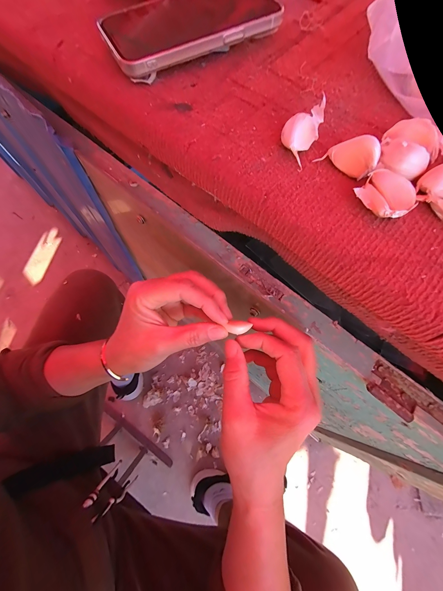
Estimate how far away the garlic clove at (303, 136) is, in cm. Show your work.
Opposite edges: (324, 93), (292, 154)
Actual span: about 4.6 cm
Span in pixels = sqrt((324 - 292)^2 + (154 - 93)^2) = 69 px
Focal length: about 240 px
Depth = focal length * actual span / span in pixels = 240 * 4.6 / 69 = 16.0 cm
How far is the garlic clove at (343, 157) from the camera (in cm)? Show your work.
Opposite edges: (313, 163), (369, 134)
Actual span: about 4.2 cm
Span in pixels = sqrt((369 - 313)^2 + (163 - 134)^2) = 63 px
Depth = focal length * actual span / span in pixels = 240 * 4.2 / 63 = 16.0 cm
